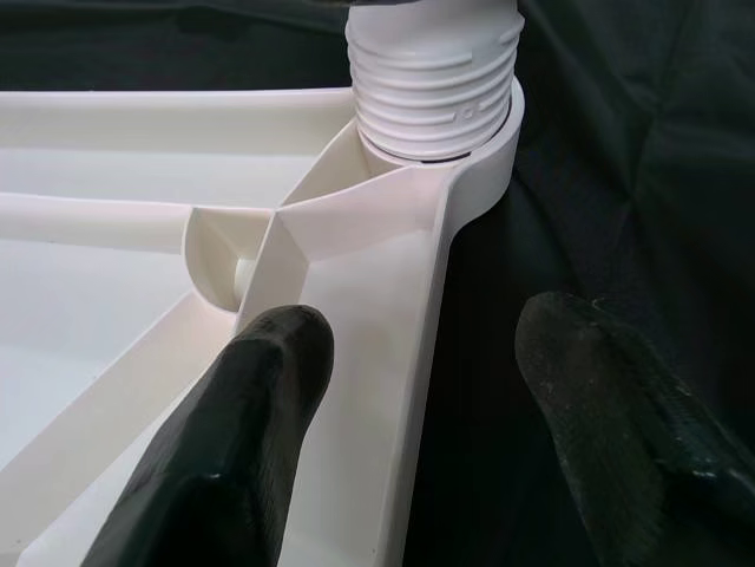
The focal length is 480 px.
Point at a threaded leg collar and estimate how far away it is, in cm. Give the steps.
Location: (434, 92)
Edge pixels: (353, 81), (512, 81)
Size in the image = 512 − 353 = 159 px
Actual size ≈ 5.0 cm
Distance from the camera = focal length × actual size ÷ size in the image = 480 × 5.0 ÷ 159 = 15.1 cm
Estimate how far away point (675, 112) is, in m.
0.187
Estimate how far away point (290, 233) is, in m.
0.168
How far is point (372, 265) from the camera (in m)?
0.169
